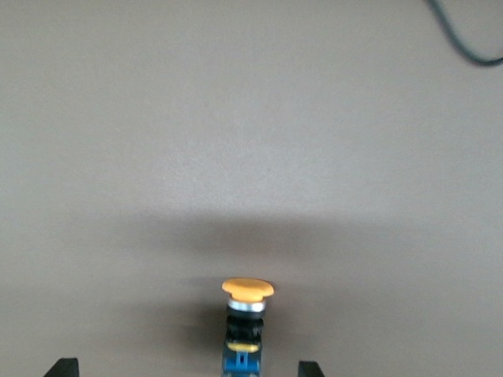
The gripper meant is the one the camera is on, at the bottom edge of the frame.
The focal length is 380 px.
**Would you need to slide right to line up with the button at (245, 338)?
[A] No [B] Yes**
B

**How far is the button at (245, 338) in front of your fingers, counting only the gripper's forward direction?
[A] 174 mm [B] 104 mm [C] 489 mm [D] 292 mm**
B

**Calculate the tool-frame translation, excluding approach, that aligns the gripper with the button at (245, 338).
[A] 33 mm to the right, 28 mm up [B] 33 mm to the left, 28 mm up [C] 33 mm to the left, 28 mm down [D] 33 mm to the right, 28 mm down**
D

